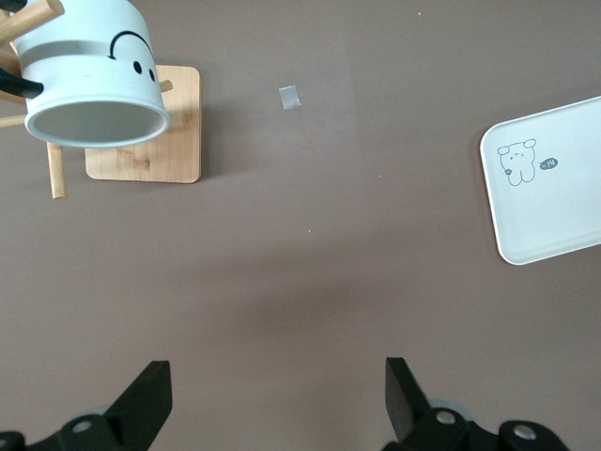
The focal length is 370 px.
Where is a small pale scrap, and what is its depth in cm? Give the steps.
Pixel: (288, 94)
Opposite edges: (287, 86), (292, 108)
Size in the image = √((292 − 287)² + (108 − 86)²) = 23 px
Physical size ≈ 3.2 cm
Distance from the camera = focal length × physical size ÷ size in the image = 370 × 3.2 ÷ 23 = 51.5 cm
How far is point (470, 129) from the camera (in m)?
0.534
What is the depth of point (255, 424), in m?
0.595
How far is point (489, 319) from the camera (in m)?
0.580
